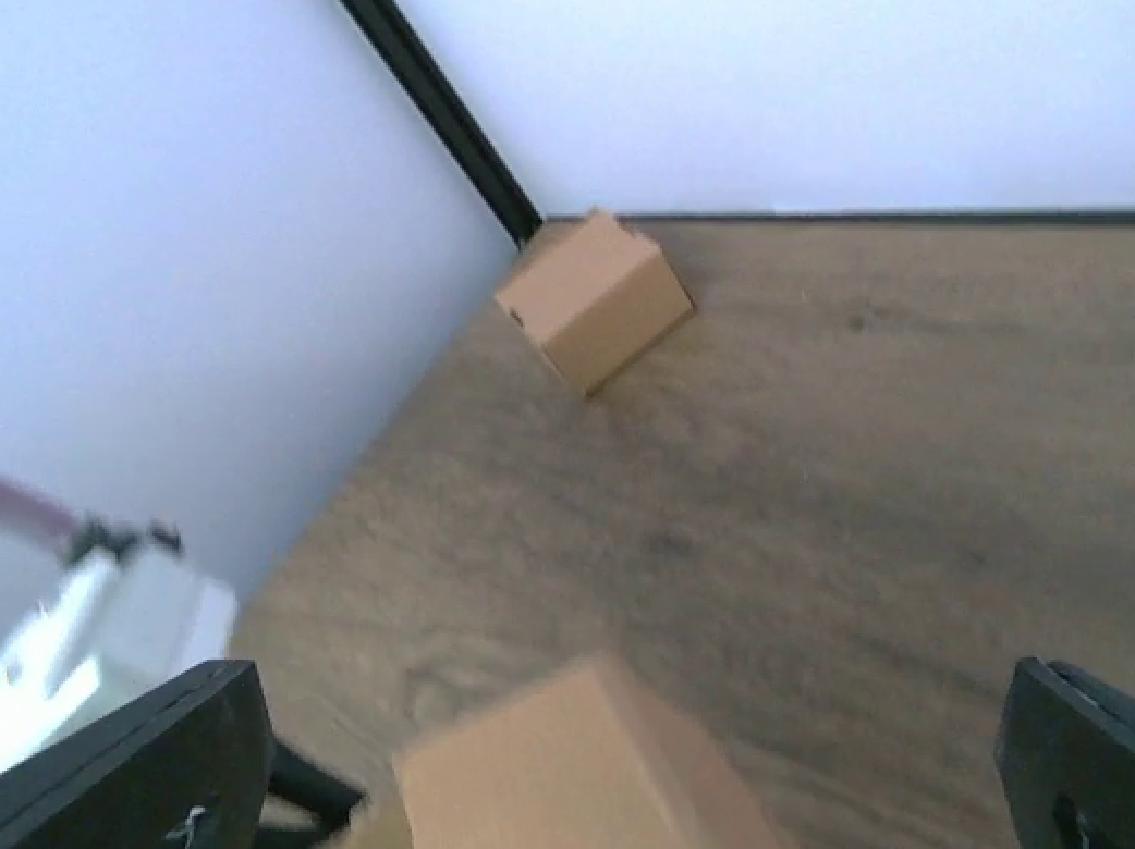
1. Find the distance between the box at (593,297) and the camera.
0.604m
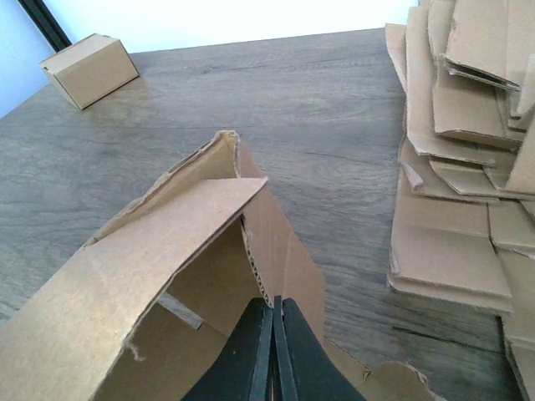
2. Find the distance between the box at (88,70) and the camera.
0.489m
